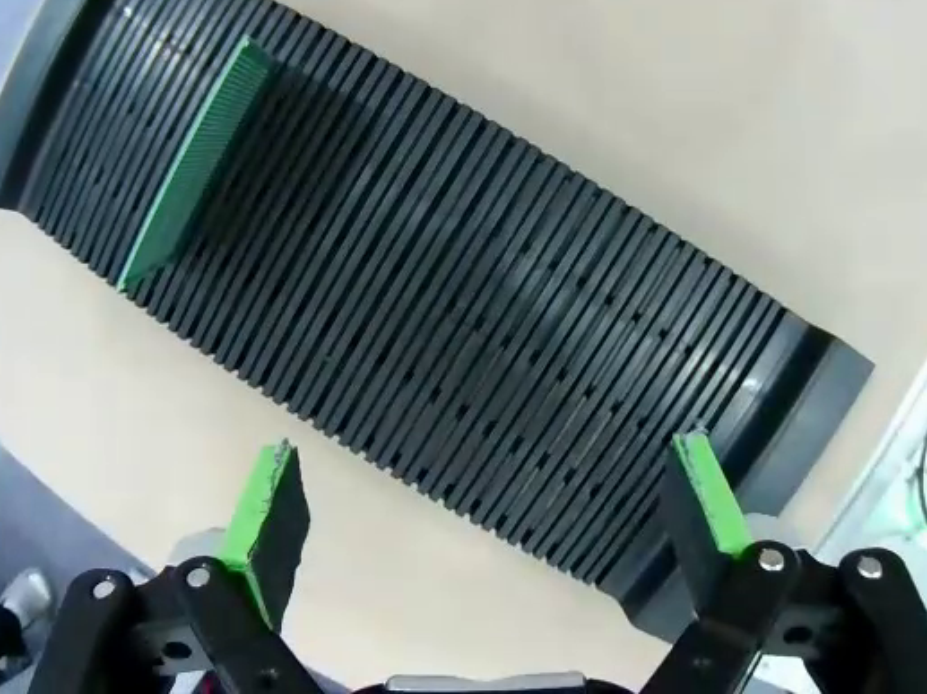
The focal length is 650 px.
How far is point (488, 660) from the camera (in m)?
0.334
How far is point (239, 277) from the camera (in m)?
0.316
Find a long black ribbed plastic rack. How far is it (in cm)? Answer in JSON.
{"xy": [467, 312], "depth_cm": 31.4}
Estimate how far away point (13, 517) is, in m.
1.193
